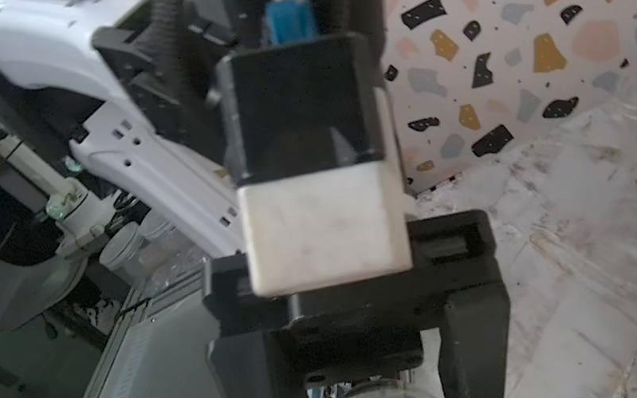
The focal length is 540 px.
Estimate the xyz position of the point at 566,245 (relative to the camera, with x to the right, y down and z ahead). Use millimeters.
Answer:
(248, 42, 501)

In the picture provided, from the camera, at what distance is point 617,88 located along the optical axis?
2.260 feet

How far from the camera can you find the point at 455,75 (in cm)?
71.2

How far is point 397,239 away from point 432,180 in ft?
2.318

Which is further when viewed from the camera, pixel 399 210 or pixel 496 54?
pixel 496 54

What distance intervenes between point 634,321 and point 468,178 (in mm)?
308

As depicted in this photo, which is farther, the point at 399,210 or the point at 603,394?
the point at 603,394

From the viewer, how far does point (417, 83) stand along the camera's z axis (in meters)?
0.723

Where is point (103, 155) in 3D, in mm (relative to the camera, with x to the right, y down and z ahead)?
(-162, -28, 452)

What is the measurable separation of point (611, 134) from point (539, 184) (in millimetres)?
94

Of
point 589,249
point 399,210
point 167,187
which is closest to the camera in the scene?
point 399,210

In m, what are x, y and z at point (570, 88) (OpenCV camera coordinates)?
(0.341, -0.137, 0.698)

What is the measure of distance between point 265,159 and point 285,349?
0.082 m

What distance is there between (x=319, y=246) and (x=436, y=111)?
0.666 m

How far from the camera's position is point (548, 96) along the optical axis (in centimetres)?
70.7

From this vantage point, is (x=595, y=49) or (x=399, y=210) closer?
(x=399, y=210)

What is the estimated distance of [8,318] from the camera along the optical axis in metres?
1.982

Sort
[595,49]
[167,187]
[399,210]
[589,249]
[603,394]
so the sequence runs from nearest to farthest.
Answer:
1. [399,210]
2. [603,394]
3. [167,187]
4. [589,249]
5. [595,49]

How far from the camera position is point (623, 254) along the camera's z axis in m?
0.453

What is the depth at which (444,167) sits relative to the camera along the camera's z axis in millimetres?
778

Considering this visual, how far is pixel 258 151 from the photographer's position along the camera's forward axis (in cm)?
10.4

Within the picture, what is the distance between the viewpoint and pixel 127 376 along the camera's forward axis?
861mm

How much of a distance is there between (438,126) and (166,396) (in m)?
0.512
